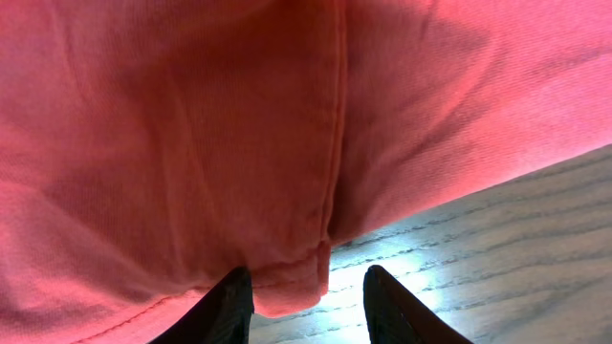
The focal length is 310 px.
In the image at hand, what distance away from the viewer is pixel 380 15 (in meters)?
0.088

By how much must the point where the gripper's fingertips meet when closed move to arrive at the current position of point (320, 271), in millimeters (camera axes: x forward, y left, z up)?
(5, -5, 2)

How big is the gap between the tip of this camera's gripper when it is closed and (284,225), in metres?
0.019

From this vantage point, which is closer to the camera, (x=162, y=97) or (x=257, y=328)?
(x=162, y=97)

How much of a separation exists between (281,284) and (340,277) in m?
0.023

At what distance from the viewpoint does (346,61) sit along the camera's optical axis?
0.091 metres

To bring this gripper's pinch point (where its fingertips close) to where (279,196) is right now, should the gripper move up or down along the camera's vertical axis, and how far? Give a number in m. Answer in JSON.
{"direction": "up", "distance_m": 0.026}

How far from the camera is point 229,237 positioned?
97mm

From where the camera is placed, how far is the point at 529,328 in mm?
117

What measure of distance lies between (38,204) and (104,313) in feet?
0.137

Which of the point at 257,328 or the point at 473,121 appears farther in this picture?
the point at 257,328

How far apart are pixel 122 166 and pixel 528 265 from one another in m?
0.143

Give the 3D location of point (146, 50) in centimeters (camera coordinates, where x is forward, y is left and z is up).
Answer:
(8.8, 4.6, 3.5)

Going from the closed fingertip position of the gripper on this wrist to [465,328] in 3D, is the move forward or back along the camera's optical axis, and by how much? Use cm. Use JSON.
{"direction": "forward", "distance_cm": 2.2}

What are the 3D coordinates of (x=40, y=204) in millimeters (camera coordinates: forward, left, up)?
(97, 85, -10)

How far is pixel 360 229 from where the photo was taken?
0.099m

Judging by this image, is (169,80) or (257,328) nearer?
(169,80)

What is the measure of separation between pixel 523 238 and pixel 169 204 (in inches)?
4.76

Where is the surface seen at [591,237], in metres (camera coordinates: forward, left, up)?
(0.109, -0.100, -0.023)

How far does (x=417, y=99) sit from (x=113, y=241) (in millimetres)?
105

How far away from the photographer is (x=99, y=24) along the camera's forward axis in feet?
0.279

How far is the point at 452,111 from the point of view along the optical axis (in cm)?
9.2

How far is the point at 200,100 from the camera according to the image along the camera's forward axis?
0.091 meters

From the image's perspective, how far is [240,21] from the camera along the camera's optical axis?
86 millimetres
